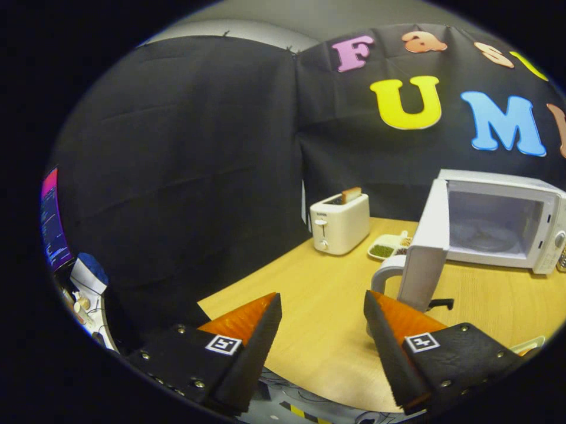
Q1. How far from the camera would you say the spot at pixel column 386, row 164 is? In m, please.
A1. Looks like 0.709m.

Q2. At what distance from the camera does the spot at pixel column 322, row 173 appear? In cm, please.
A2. Around 95.4cm.

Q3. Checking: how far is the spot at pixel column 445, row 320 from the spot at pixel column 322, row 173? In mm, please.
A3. Just about 888mm.

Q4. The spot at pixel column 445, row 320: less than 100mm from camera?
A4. No

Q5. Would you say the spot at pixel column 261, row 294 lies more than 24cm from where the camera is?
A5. Yes

